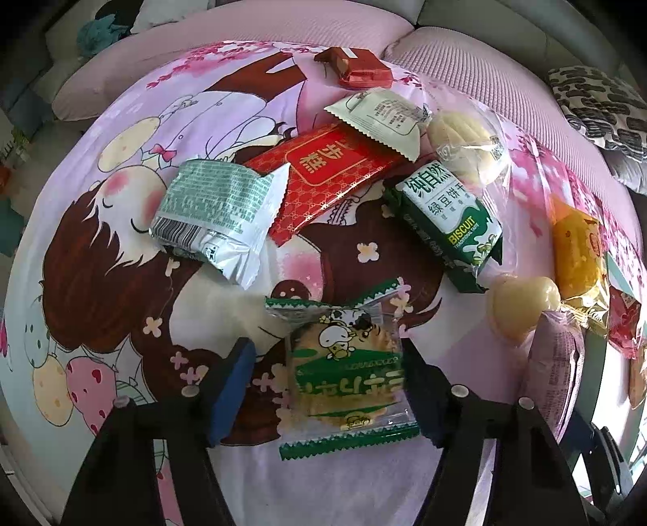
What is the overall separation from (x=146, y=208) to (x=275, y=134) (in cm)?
10.0

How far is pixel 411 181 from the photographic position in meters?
0.12

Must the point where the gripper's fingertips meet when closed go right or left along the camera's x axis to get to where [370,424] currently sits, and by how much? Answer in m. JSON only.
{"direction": "right", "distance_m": 0.021}

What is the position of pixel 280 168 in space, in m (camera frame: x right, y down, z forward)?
(-0.022, -0.057, 0.119)

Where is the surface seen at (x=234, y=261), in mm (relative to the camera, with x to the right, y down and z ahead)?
(-42, -8, 112)

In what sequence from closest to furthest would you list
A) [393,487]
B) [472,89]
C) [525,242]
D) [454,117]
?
[393,487] < [454,117] < [525,242] < [472,89]

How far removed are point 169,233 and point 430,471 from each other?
0.19 meters

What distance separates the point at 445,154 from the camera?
119 millimetres

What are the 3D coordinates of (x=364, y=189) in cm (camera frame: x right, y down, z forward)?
(2.6, -5.5, 14.5)

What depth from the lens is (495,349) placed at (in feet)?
0.39

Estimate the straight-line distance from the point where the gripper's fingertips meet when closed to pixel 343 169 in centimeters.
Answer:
10.0

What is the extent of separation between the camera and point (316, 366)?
97 millimetres

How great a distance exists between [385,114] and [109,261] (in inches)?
8.03

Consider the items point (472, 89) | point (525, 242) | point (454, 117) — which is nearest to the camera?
point (454, 117)

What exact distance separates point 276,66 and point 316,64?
40mm

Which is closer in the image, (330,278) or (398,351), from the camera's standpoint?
(398,351)

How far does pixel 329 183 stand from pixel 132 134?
18.8cm

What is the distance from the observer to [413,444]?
0.10 metres

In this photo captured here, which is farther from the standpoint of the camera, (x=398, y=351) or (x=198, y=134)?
(x=198, y=134)

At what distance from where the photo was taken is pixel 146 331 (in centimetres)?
11.1

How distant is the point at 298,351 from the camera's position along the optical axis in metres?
0.10

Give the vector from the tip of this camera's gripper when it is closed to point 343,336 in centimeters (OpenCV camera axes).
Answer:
(0.9, -1.1, -3.0)

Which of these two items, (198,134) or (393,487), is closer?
(393,487)

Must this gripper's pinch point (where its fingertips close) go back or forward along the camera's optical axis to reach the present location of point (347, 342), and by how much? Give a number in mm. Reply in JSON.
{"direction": "back", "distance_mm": 31}

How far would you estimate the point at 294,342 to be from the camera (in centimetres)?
10.5

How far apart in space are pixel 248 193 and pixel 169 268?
2.59 inches

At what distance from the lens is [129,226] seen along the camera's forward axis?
4.96 inches
